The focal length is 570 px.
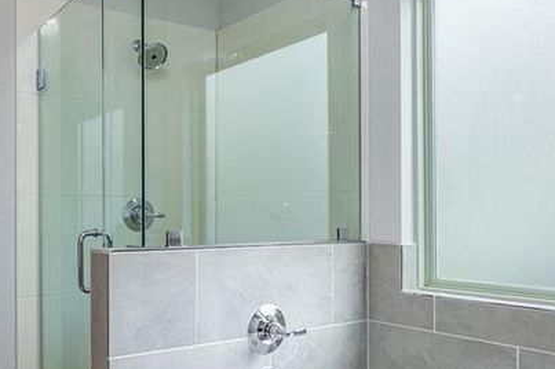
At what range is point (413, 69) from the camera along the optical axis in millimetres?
2150

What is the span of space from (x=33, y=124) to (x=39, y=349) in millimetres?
973

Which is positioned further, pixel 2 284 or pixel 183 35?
pixel 2 284

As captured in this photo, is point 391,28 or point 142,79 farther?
point 391,28

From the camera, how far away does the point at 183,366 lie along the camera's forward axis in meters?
1.64

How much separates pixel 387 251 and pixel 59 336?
136cm

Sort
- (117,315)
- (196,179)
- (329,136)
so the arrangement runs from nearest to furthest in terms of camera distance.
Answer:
(117,315)
(196,179)
(329,136)

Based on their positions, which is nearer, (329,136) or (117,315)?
(117,315)

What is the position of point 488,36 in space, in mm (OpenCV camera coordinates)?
(685, -484, 1993)

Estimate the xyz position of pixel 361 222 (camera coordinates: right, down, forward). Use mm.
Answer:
(310, 149, 2194)

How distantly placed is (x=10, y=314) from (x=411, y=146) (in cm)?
175

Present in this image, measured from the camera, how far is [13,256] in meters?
2.29

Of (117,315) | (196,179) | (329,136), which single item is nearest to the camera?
(117,315)

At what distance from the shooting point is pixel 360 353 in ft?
6.93

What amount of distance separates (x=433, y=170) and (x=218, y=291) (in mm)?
911

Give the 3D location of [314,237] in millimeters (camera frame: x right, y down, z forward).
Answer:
(126, 196, 2068)

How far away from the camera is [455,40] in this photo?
82.2 inches

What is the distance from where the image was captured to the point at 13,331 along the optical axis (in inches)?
89.2

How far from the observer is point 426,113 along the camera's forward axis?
2.13 meters

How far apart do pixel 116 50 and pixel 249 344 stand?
3.41 feet

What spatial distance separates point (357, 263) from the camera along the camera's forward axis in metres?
2.14

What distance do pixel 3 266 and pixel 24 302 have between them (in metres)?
0.18

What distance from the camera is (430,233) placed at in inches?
82.2
